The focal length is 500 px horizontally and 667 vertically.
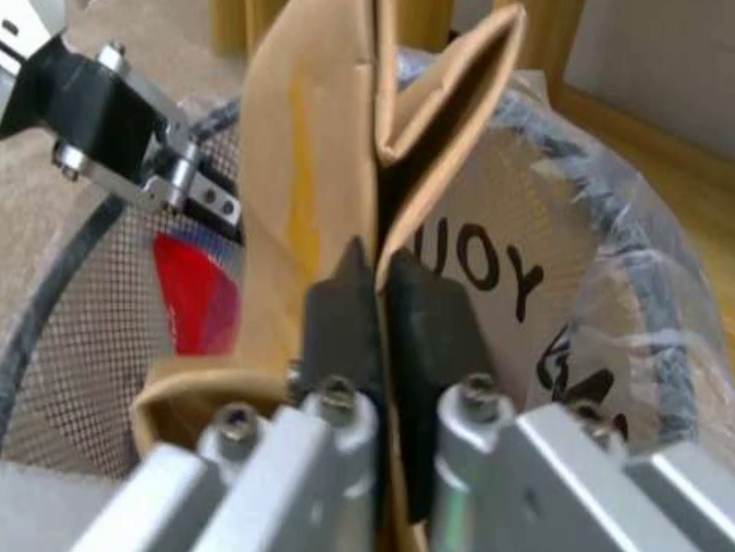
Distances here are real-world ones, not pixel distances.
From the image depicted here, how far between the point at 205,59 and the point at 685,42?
1011 mm

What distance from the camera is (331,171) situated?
0.479 ft

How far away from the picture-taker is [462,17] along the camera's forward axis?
1.176 m

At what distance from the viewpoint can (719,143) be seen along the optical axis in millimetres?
987

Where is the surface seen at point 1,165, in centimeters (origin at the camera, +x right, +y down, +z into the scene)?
(-65.1, -14.8, 83.9)

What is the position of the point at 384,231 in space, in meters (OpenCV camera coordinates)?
(0.004, -0.009, 0.140)

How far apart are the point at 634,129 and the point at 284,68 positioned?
949 mm

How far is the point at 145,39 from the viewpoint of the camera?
1248 millimetres

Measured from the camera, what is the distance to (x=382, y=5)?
0.132 m

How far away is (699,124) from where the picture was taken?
39.16 inches

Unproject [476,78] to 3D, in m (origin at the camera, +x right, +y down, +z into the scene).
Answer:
(0.030, -0.041, 0.140)

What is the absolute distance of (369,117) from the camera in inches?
5.27

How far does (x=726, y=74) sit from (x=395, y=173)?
1.052m

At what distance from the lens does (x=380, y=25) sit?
0.437 ft

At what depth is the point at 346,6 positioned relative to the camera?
0.440 feet
